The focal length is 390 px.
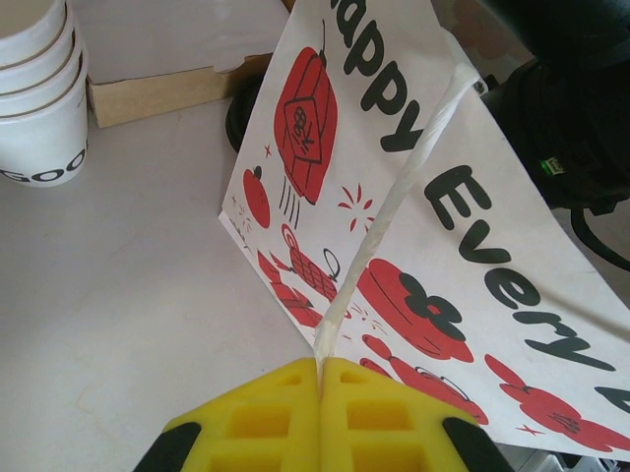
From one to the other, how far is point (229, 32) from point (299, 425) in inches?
14.43

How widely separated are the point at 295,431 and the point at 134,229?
27.6 centimetres

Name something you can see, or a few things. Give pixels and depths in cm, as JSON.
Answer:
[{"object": "flat cardboard box", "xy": [167, 88], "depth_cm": 30.2}]

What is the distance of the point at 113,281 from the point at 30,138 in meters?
0.113

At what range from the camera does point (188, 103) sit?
0.337m

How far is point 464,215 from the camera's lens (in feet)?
0.389

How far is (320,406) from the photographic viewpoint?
0.068 m

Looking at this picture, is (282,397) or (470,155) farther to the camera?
(470,155)

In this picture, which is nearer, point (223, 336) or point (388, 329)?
point (388, 329)

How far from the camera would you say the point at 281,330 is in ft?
1.044

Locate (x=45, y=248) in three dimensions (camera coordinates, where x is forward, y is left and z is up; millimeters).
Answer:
(271, 190, -9)

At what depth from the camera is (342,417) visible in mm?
65

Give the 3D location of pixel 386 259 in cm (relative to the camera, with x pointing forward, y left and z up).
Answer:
(15.9, -2.9, -1.0)

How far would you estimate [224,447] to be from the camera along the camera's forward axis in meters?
0.058

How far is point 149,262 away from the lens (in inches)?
11.61

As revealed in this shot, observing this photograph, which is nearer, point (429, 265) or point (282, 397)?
point (282, 397)

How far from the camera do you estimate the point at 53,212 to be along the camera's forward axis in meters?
0.279

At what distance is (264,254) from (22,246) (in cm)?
16.7
